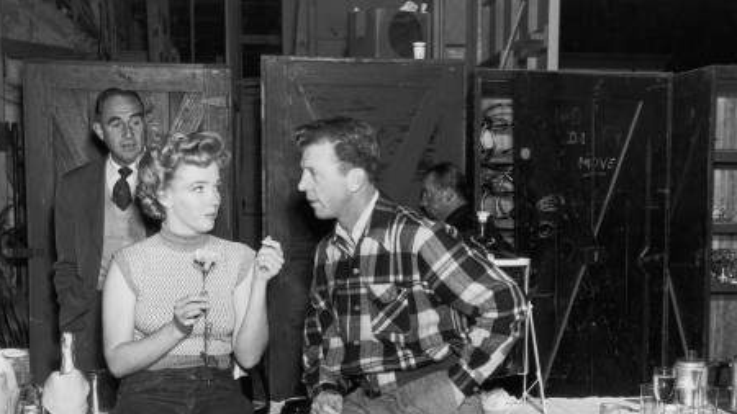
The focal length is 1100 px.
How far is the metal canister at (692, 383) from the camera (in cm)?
373.2
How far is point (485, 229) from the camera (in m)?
6.326
